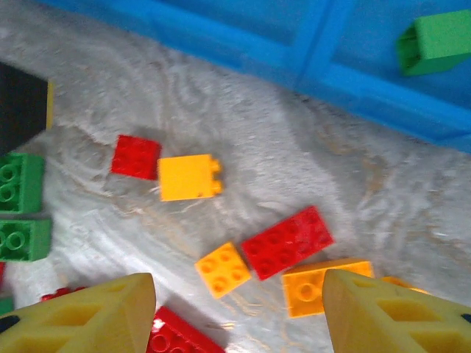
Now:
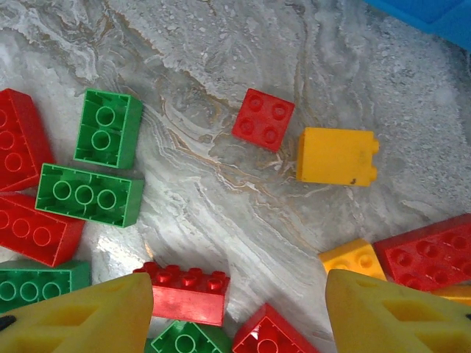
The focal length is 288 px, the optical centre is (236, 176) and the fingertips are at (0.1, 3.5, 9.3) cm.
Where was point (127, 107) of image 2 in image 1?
[25, 163]
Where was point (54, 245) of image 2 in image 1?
out of view
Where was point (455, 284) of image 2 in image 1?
[298, 263]
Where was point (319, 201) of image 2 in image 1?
[194, 214]
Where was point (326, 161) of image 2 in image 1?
[177, 182]
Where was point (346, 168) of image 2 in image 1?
[194, 185]
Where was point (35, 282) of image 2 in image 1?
out of view
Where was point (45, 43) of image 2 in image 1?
out of view
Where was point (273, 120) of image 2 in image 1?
[140, 156]
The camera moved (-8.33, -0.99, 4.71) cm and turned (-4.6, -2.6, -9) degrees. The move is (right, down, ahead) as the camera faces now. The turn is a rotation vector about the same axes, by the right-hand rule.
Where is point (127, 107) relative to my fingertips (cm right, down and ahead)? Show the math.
Match in image 1: (25, 163)
Lens distortion: small
Corrected for the turn = (25, 163) rotated by (4.6, 2.6, 9) degrees = (48, 109)
Parallax in x = 48 − 127 = -79 px
Pixels from centre = 48 − 236 = -188 px
Depth = (focal length × move right − pixels from centre × move ahead) ÷ parallax = (288 × (-8.33) − (-188) × 4.71) ÷ (-79) = (-2399.04 − (-885.48)) ÷ (-79) = -1513.56 ÷ (-79) = 19.2 cm
Right of the camera = (x − centre x) × depth ÷ focal length = (127 − 236) × 19.2 ÷ 288 = -7.3 cm
Down from the camera = (y − centre y) × depth ÷ focal length = (107 − 176) × 19.2 ÷ 288 = -4.6 cm
From the fingertips = (right, down, depth) − fingertips = (-7.3, -4.6, 19.2) − (0.1, 3.5, 9.3) = (-7.4, -8.1, 9.9) cm
If I closed now, would that point be between the fingertips? no
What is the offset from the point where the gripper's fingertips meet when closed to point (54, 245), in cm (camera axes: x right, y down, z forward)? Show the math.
Match in image 1: out of view, so can't triangulate
Depth by eye ≈ 19.5 cm
Right of the camera = (x − centre x) × depth ÷ focal length = (54 − 236) × 19.5 ÷ 288 = -12.3 cm
Down from the camera = (y − centre y) × depth ÷ focal length = (245 − 176) × 19.5 ÷ 288 = 4.7 cm
From the fingertips = (right, down, depth) − fingertips = (-12.3, 4.7, 19.5) − (0.1, 3.5, 9.3) = (-12.4, 1.2, 10.2) cm
If I closed now, would that point be between the fingertips? no
